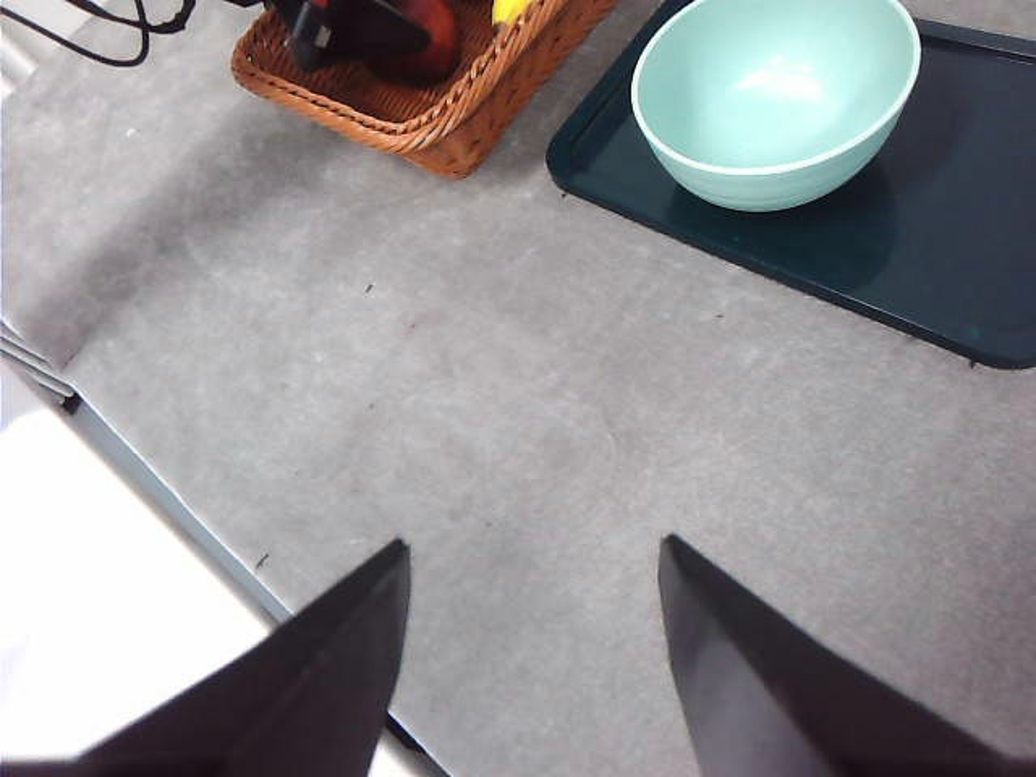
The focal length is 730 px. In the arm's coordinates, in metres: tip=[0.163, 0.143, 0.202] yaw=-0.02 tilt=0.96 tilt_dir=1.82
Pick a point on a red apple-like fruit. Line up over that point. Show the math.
Red apple-like fruit: at (429, 65)
Spot straight below the gripper: (701, 707)
Offset right in the picture ≈ -0.115 m
Offset up in the picture ≈ 0.358 m
Picture right, in the arm's axes = (cos(yaw), sin(yaw)) = (cos(-0.02), sin(-0.02)) = (1.000, -0.020)
Picture up, in the arm's axes = (-sin(yaw), cos(yaw)) = (0.020, 1.000)
Move = offset right * picture right + offset up * picture up = -0.115 * (1.000, -0.020) + 0.358 * (0.020, 1.000) = (-0.108, 0.360) m
Goal = tip + move = (0.163, 0.143) + (-0.108, 0.360) = (0.055, 0.503) m
Length of the move = sqrt((-0.108)^2 + 0.360^2) = 0.376 m
Already lined up (within 0.02 m)? 0.376 >= 0.02, so no
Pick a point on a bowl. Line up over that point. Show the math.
Bowl: at (768, 97)
Spot straight below the gripper: (701, 707)
Offset right in the picture ≈ 0.068 m
Offset up in the picture ≈ 0.280 m
Picture right, in the arm's axes = (cos(yaw), sin(yaw)) = (cos(-0.02), sin(-0.02)) = (1.000, -0.020)
Picture up, in the arm's axes = (-sin(yaw), cos(yaw)) = (0.020, 1.000)
Move = offset right * picture right + offset up * picture up = 0.068 * (1.000, -0.020) + 0.280 * (0.020, 1.000) = (0.074, 0.279) m
Goal = tip + move = (0.163, 0.143) + (0.074, 0.279) = (0.237, 0.422) m
Length of the move = sqrt(0.074^2 + 0.279^2) = 0.289 m
Already lined up (within 0.02 m)? 0.289 >= 0.02, so no
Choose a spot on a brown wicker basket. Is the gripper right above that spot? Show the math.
Brown wicker basket: at (447, 125)
Spot straight below the gripper: (701, 707)
Offset right in the picture ≈ -0.085 m
Offset up in the picture ≈ 0.265 m
Picture right, in the arm's axes = (cos(yaw), sin(yaw)) = (cos(-0.02), sin(-0.02)) = (1.000, -0.020)
Picture up, in the arm's axes = (-sin(yaw), cos(yaw)) = (0.020, 1.000)
Move = offset right * picture right + offset up * picture up = -0.085 * (1.000, -0.020) + 0.265 * (0.020, 1.000) = (-0.080, 0.267) m
Goal = tip + move = (0.163, 0.143) + (-0.080, 0.267) = (0.083, 0.410) m
Length of the move = sqrt((-0.080)^2 + 0.267^2) = 0.279 m
Lined up (within 0.02 m)? 0.279 >= 0.02, so no
